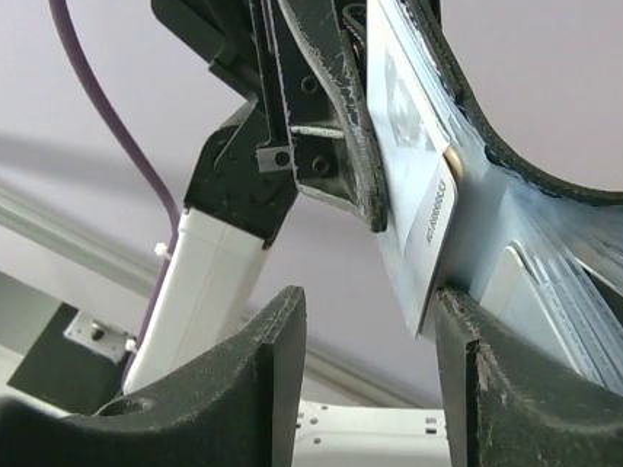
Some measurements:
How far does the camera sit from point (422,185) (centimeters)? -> That's 14.2 centimeters.
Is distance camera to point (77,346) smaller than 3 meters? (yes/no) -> yes
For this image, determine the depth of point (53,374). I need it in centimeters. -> 118.1 centimeters or so.
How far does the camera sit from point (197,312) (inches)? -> Around 15.2 inches.
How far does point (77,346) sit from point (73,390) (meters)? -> Roughly 0.085 meters in a straight line.
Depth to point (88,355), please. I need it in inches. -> Somewhere near 47.3 inches.
